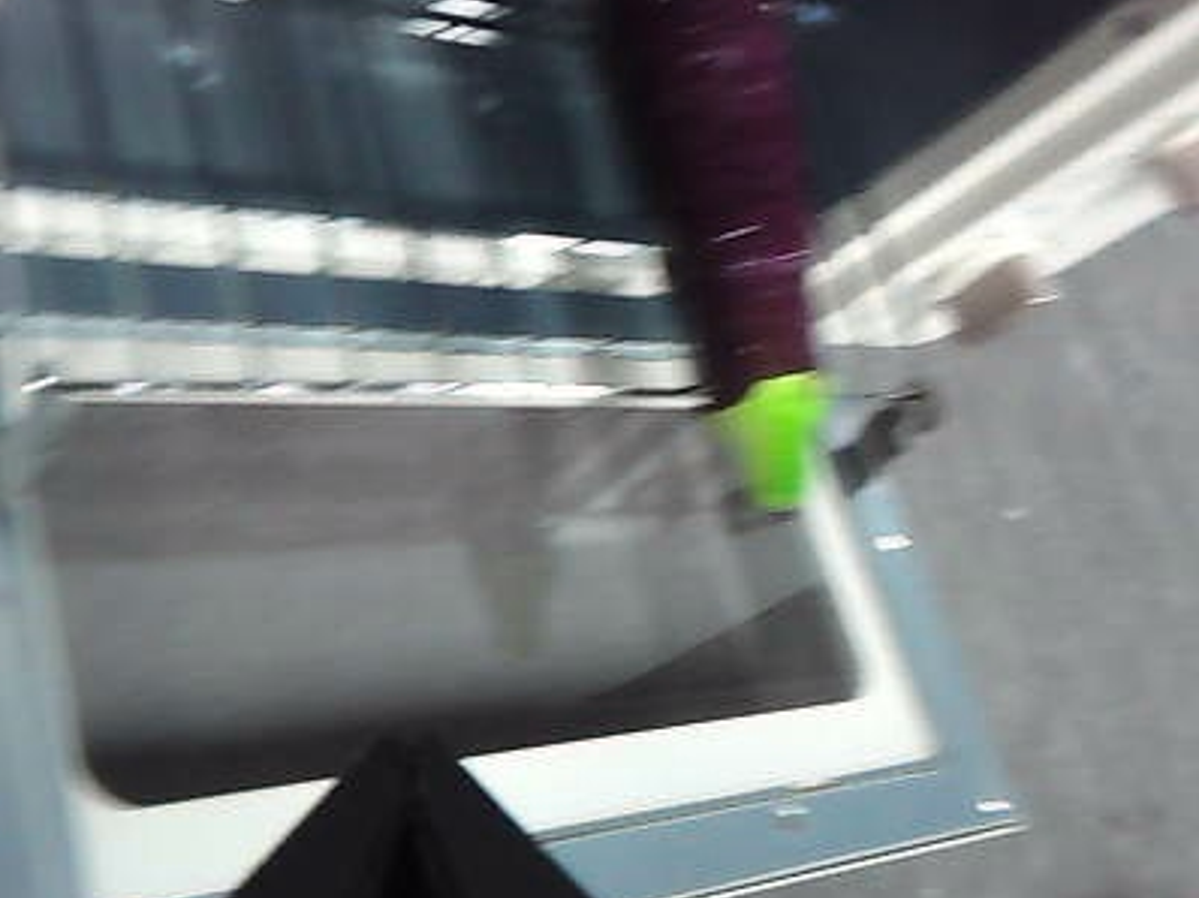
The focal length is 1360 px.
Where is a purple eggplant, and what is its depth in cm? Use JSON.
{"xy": [700, 49], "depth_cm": 32.6}
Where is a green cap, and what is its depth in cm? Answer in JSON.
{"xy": [766, 429], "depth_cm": 31.3}
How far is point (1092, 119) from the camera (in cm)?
34.0
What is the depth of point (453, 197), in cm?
37.4
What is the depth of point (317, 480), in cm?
36.5
